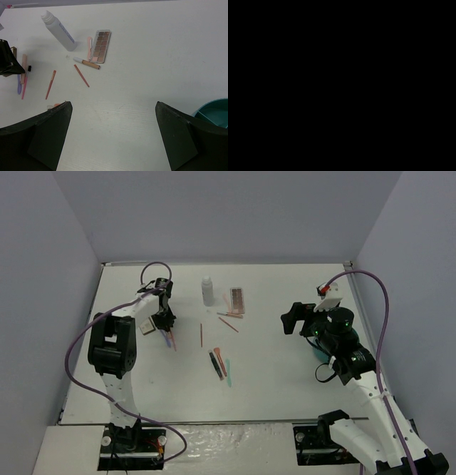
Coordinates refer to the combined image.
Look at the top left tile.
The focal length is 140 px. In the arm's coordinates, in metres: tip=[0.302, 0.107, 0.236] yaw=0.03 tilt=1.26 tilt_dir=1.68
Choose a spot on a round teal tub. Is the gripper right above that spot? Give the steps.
Round teal tub: at (215, 103)
Where the gripper would land: (135, 127)
Error right in the picture: about 0.167 m
Error up in the picture: about 0.033 m
Picture right, in the arm's axes = (cos(yaw), sin(yaw)) = (cos(0.03), sin(0.03)) = (1.000, 0.030)
Picture up, in the arm's axes = (-sin(yaw), cos(yaw)) = (-0.030, 1.000)
Move = error right * picture right + error up * picture up = 0.167 * (1.000, 0.030) + 0.033 * (-0.030, 1.000) = (0.166, 0.038) m
Target = tip + move = (0.302, 0.107) + (0.166, 0.038) = (0.468, 0.145) m
Distance to move = sqrt(0.166^2 + 0.038^2) = 0.170 m
Lined up (within 0.02 m)? 0.170 >= 0.02, so no
